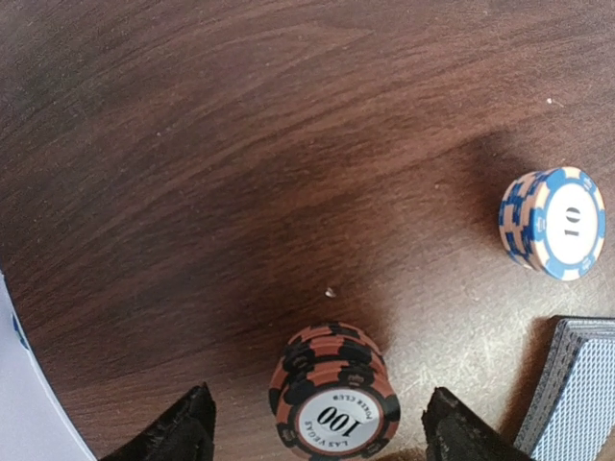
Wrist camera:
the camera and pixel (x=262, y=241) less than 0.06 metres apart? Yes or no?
no
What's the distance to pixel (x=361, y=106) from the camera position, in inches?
4 inches
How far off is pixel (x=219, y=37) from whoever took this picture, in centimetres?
11 centimetres
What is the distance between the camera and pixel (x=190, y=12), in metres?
0.10 metres
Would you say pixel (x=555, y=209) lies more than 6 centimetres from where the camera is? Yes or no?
yes
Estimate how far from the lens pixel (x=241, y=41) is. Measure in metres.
0.11 metres
